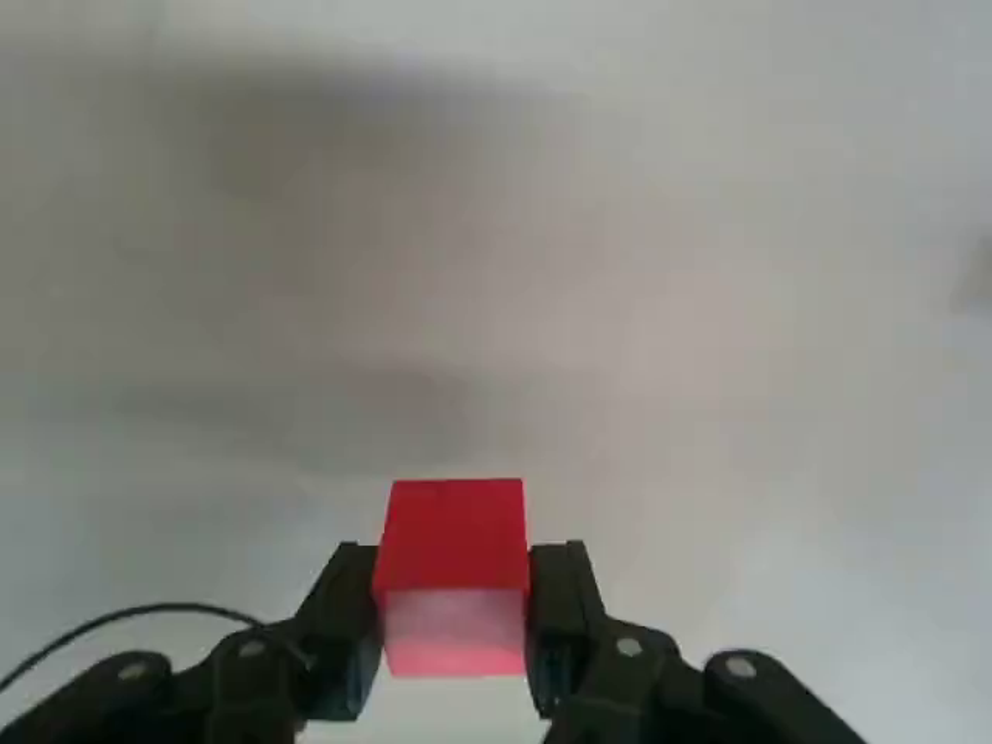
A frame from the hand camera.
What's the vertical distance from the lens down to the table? 190 mm
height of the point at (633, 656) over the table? 135 mm
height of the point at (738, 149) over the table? 0 mm
